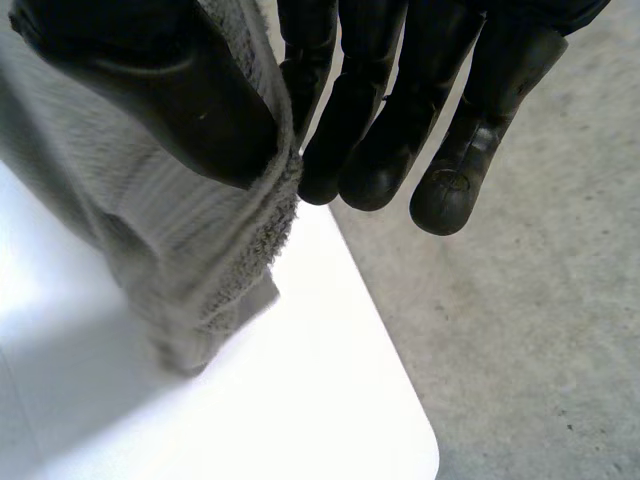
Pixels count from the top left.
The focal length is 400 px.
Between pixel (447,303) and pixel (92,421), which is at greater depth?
Pixel (447,303).

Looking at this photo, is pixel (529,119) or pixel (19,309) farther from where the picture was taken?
Pixel (529,119).

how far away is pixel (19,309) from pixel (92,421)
9.5 cm.

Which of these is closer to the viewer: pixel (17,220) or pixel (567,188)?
Pixel (17,220).

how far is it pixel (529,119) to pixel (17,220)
61.6 cm.

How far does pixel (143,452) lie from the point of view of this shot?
30.0 cm.

